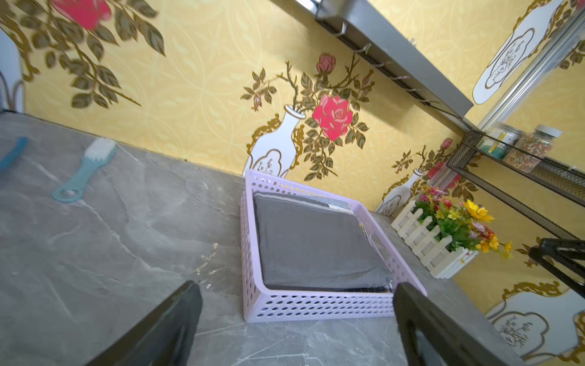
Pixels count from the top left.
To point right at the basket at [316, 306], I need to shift 32 mm to the right and 200 mm down.
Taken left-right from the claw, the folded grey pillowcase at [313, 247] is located 36 mm to the right.
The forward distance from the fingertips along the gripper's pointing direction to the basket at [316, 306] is 122 mm.
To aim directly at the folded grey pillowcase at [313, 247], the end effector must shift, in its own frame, down.
